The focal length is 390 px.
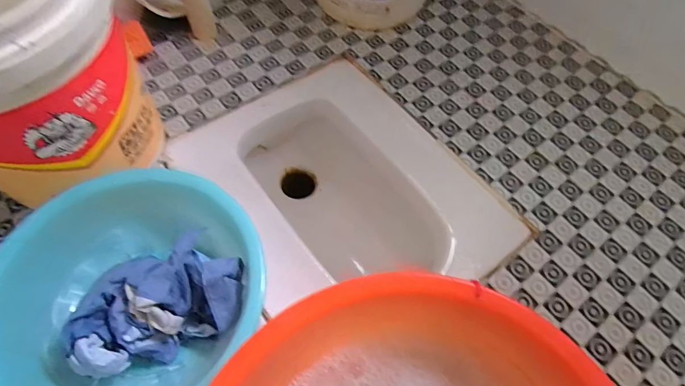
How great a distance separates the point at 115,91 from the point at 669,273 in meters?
0.833

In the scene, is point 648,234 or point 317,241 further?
point 317,241

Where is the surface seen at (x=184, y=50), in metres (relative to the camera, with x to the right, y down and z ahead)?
(-0.320, -0.289, 0.793)

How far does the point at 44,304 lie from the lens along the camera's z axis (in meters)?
0.501

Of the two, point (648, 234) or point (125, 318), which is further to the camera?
point (648, 234)

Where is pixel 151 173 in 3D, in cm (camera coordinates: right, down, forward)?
(-24.5, -2.5, 50.1)

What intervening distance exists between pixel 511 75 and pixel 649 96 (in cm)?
26.3

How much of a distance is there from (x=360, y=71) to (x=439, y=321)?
503 millimetres

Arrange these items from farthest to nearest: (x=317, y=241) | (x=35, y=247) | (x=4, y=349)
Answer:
(x=317, y=241) > (x=35, y=247) > (x=4, y=349)

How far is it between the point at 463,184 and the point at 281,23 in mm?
520

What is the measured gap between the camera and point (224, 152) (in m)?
0.669

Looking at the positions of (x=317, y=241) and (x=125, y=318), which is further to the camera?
(x=317, y=241)

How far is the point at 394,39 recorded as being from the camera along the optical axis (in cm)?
83.3

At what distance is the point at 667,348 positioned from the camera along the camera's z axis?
544 mm

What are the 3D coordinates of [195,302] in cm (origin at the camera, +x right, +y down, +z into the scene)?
(-18.2, 13.5, 48.2)

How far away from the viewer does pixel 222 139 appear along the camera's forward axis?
26.90 inches

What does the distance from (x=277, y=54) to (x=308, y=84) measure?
0.097 meters

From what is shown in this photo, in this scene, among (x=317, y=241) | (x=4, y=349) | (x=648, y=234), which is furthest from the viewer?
(x=317, y=241)

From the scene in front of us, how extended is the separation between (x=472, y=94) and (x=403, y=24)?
0.236 m

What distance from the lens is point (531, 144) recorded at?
71.2 cm

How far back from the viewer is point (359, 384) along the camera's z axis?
47.8cm

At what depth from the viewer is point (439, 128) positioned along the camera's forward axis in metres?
0.722

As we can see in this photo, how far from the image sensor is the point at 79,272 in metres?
0.537
